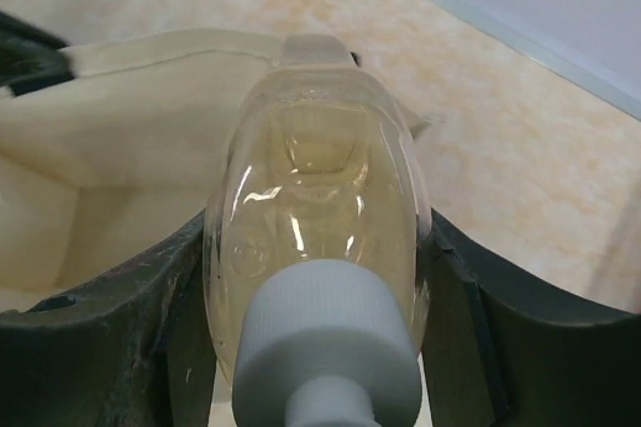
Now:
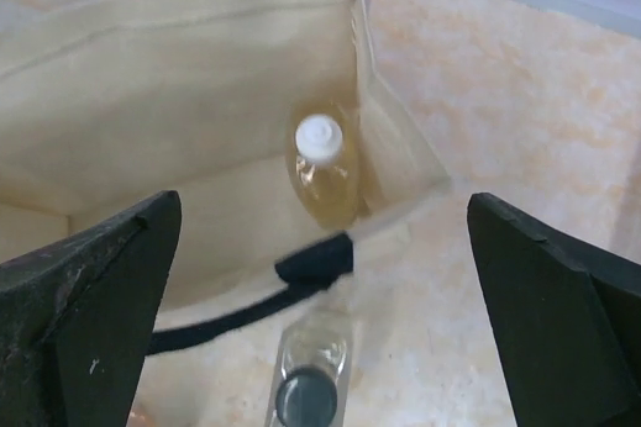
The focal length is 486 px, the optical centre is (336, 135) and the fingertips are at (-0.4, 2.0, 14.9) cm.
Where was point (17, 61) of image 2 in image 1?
[112, 65]
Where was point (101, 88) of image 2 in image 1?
[171, 97]
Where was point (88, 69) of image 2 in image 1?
[167, 81]
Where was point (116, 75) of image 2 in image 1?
[189, 88]
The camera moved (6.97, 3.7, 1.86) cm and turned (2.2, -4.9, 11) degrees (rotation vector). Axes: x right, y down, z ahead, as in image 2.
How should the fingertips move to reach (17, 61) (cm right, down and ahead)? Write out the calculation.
Match in image 1: (112, 65)
Lens distortion: small
With the camera's turn undone = (112, 65) rotated by (-2.2, 4.9, -11) degrees = (154, 124)
Shift in x = 154 - 17 = 137 px
Pixels from centre = 154 - 336 = -182 px
Depth = (focal length * move right - pixels from centre * move ahead) / shift = (486 * 6.97 - (-182) * 1.86) / 137 = (3387.42 - (-338.52)) / 137 = 3725.94 / 137 = 27.2 cm
Right of the camera: about -18.1 cm
Down from the camera: about -4.2 cm
From the fingertips = (right, down, depth) - fingertips = (-18.1, -4.2, 27.2) - (-0.4, 2.0, 14.9) = (-17.7, -6.2, 12.3) cm
Between the fingers? no
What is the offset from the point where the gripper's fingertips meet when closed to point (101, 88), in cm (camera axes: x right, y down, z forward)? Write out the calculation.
Match in image 1: (171, 97)
Lens distortion: small
With the camera's turn undone = (171, 97) rotated by (-2.2, 4.9, -11) degrees = (214, 144)
Shift in x = 214 - 101 = 113 px
Pixels from centre = 214 - 336 = -122 px
Depth = (focal length * move right - pixels from centre * move ahead) / shift = (486 * 6.97 - (-122) * 1.86) / 113 = (3387.42 - (-226.92)) / 113 = 3614.34 / 113 = 32.0 cm
Right of the camera = (x - centre x) * depth / focal length = (101 - 336) * 32.0 / 486 = -15.5 cm
Down from the camera = (y - centre y) * depth / focal length = (88 - 135) * 32.0 / 486 = -3.1 cm
From the fingertips = (right, down, depth) - fingertips = (-15.5, -3.1, 32.0) - (-0.4, 2.0, 14.9) = (-15.1, -5.1, 17.1) cm
Between the fingers? no
